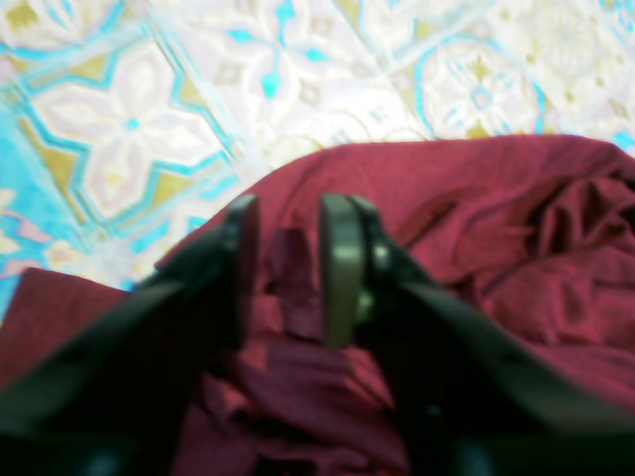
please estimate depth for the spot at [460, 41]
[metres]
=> around 0.224 m
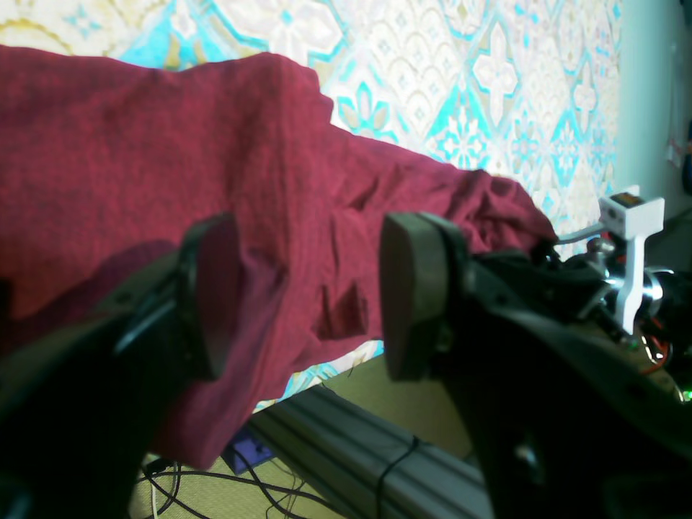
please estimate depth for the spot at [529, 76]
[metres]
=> around 0.430 m
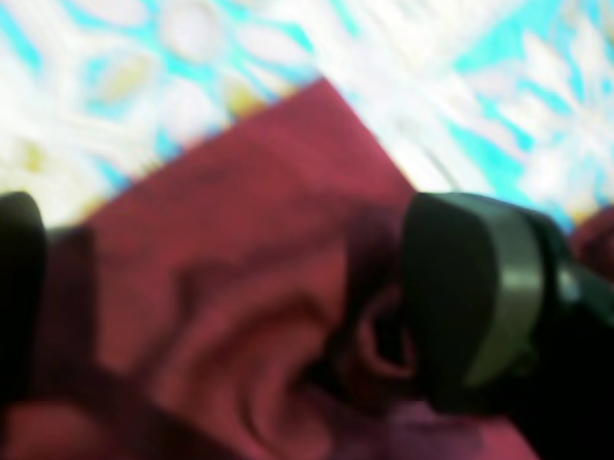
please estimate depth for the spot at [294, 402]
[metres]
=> around 0.108 m
